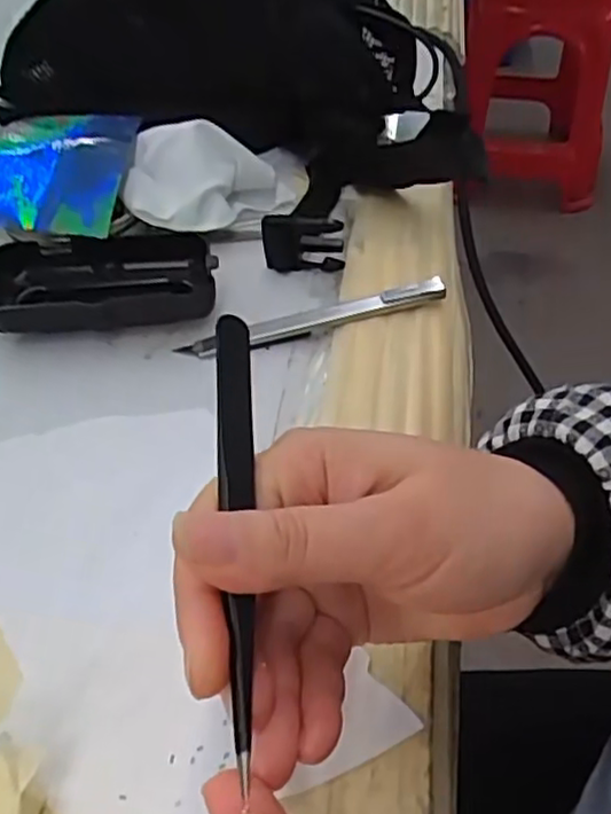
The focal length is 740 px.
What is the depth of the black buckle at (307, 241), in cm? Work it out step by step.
Edges: (262, 244), (344, 244)
True size across the view ≈ 4.4 cm
Apparent size = 344 − 262 = 82 px
Depth = focal length × true size / apparent size = 740 × 4.4 / 82 = 39.7 cm
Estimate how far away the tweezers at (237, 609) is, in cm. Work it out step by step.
Edges: (234, 316), (243, 801)
True size across the view ≈ 12.8 cm
Apparent size = √((243 − 234)² + (801 − 316)²) = 485 px
Depth = focal length × true size / apparent size = 740 × 12.8 / 485 = 19.5 cm
